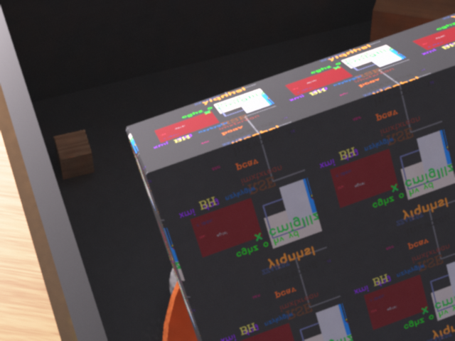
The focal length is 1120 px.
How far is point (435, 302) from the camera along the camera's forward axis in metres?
0.437

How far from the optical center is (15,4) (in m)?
0.703

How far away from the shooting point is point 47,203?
50.9cm

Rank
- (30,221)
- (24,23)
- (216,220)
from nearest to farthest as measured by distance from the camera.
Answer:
(216,220)
(30,221)
(24,23)

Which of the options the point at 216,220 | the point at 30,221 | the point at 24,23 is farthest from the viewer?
the point at 24,23

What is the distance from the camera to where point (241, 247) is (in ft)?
1.350

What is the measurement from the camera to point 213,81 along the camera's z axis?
787 mm

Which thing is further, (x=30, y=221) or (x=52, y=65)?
(x=52, y=65)

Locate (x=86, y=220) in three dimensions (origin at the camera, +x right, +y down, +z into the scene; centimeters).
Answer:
(-9.0, 3.2, 71.0)

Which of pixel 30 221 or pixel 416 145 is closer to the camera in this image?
pixel 416 145

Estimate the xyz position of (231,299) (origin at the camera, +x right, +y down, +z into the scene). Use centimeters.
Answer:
(0.1, 4.8, 41.8)

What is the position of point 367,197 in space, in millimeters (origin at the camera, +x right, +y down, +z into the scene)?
(52, 10, 416)

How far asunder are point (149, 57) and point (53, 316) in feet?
0.673

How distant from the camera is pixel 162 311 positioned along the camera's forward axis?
2.193ft

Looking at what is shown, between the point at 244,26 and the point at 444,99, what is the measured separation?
1.282ft

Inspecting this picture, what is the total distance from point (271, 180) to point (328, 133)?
0.087 feet

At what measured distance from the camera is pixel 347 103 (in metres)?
0.402

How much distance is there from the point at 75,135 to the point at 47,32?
70mm

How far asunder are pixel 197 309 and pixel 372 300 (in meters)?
0.068

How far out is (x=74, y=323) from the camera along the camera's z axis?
1.542 feet

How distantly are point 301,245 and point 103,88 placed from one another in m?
0.393

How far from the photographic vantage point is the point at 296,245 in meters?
0.416

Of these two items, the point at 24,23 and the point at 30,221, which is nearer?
the point at 30,221
